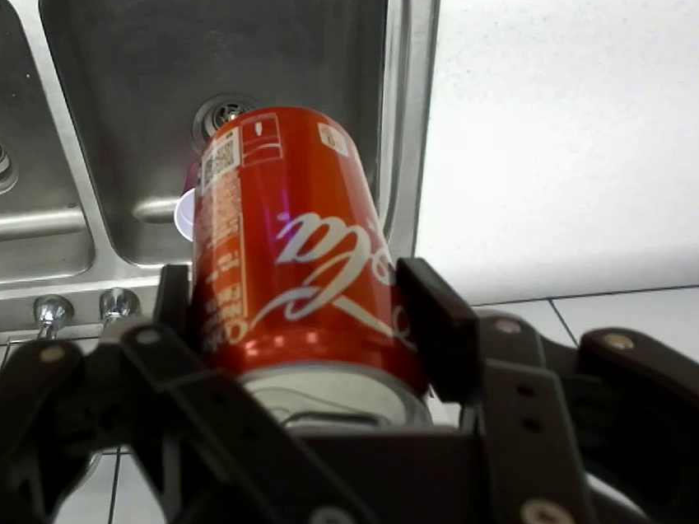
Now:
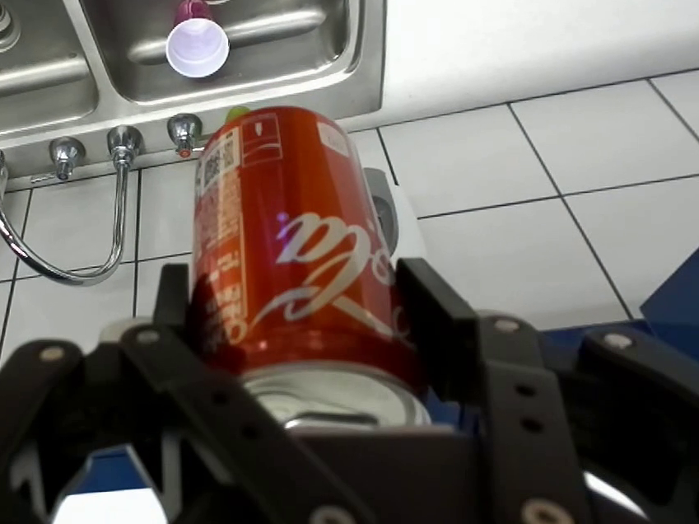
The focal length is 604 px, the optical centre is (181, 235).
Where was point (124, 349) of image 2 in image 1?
on the gripper
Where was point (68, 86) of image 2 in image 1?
[63, 238]
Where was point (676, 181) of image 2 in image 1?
out of view
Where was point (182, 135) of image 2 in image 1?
hidden
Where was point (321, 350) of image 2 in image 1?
moved
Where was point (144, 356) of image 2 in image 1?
on the gripper
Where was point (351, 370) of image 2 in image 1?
moved
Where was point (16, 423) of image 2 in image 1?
on the gripper
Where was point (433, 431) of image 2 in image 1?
on the gripper
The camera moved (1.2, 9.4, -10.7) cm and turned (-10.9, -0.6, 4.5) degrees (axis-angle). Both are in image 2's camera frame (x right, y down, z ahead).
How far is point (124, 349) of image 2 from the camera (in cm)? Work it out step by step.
Same point in image 1: it moves with the camera, so can't triangulate
Depth by eye ~ 12.0 cm
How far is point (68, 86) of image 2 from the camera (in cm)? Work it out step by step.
Same point in image 1: (63, 238)
Lens distortion: small
With the camera's turn undone = (63, 238) rotated by (10.9, 0.6, -4.5) degrees = (64, 131)
Disparity in y = 131 - 86 = 45 px
Pixels from centre = 131 - 235 = -104 px
Depth = (focal length * move down - pixels from centre * move ahead) / disparity = (604 * 9.4 - (-104) * (-10.7)) / 45 = (5677.6 - 1112.8) / 45 = 4564.8 / 45 = 101.4 cm
